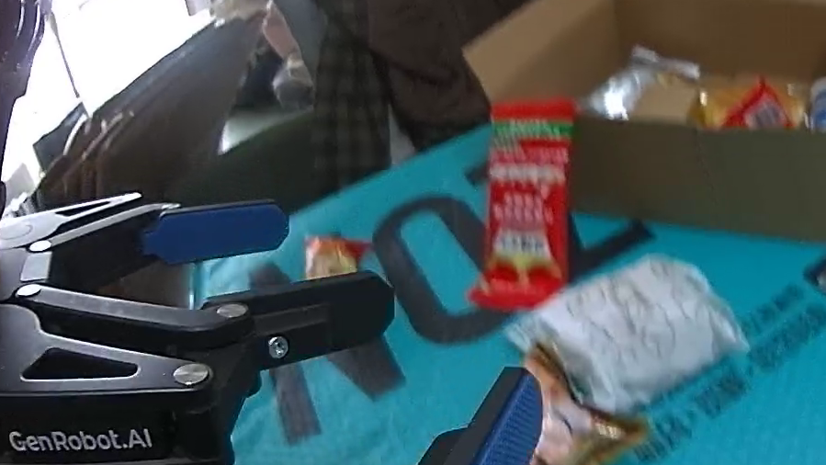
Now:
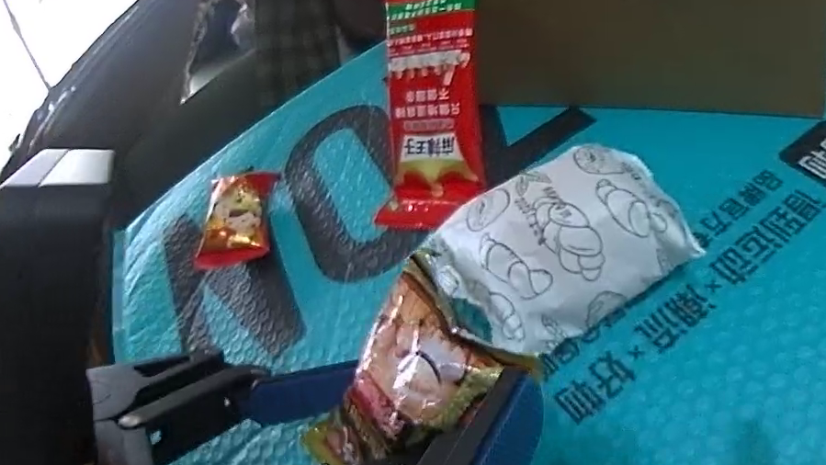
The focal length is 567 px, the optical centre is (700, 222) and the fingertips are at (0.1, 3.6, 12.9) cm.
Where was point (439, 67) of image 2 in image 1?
[537, 180]
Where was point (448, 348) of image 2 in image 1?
[577, 410]
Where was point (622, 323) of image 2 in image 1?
[681, 394]
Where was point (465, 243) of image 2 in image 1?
[568, 326]
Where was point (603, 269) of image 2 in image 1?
[674, 353]
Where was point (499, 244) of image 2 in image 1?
[600, 330]
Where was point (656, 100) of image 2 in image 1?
[705, 222]
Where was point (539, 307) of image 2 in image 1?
[625, 377]
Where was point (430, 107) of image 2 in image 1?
[526, 212]
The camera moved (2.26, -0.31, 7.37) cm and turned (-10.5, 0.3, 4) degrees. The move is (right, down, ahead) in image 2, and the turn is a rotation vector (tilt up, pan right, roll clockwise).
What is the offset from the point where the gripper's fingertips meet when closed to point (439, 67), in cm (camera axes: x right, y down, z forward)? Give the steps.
Same point in image 1: (537, 180)
Lens distortion: too large to triangulate
Depth by eye ≈ 24.5 cm
Right of the camera ≈ -12.6 cm
Down from the camera ≈ -7.5 cm
Offset = (right, down, depth) − fingertips = (-12.6, -7.5, 24.5) − (0.1, 3.6, 12.9) = (-12.7, -11.1, 11.6) cm
Between the fingers? no
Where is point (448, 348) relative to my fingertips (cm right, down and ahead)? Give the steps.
Same point in image 1: (577, 410)
Lens distortion: too large to triangulate
Depth by eye ≈ 15.6 cm
Right of the camera ≈ -7.6 cm
Down from the camera ≈ 3.8 cm
Offset = (right, down, depth) − fingertips = (-7.6, 3.8, 15.6) − (0.1, 3.6, 12.9) = (-7.7, 0.2, 2.7) cm
Between the fingers? no
